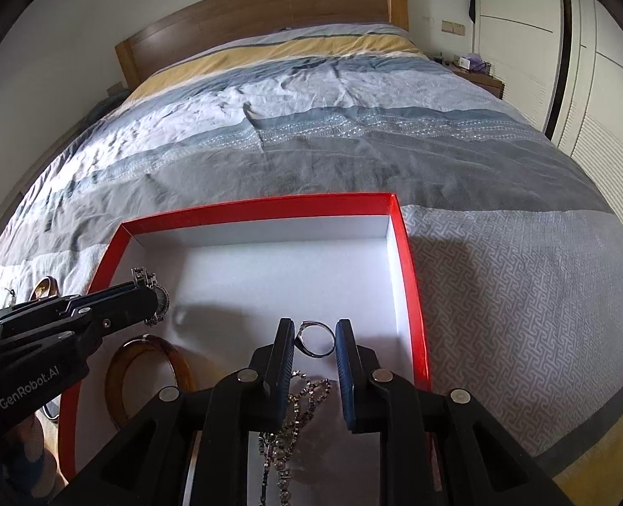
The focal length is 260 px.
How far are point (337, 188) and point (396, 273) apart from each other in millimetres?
98

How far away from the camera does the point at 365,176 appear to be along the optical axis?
0.21m

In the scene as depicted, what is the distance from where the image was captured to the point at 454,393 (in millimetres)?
65

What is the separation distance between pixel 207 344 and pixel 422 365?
0.12 metres

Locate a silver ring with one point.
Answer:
(317,339)

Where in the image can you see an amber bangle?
[146,372]

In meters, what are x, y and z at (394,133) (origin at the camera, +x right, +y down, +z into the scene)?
(0.098, -0.144, 0.274)

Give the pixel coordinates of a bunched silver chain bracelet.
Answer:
[148, 279]

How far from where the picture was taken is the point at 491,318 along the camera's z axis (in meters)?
0.12

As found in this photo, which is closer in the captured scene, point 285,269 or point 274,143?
point 285,269

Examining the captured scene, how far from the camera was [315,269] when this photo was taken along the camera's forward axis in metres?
0.16

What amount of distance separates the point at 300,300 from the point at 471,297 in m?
0.10

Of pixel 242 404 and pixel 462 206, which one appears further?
pixel 462 206

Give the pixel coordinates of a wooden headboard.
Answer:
[266,19]

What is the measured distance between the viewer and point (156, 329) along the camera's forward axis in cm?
14.7

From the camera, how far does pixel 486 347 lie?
0.364 ft

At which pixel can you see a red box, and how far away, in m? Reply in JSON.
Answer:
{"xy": [258, 209], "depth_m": 0.154}

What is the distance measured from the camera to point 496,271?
0.14m

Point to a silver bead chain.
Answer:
(291,419)

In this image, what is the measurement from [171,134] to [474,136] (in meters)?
0.52

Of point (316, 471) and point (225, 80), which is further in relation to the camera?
point (225, 80)

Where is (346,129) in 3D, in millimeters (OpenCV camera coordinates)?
(42, -152, 289)

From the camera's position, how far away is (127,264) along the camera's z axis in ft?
0.55
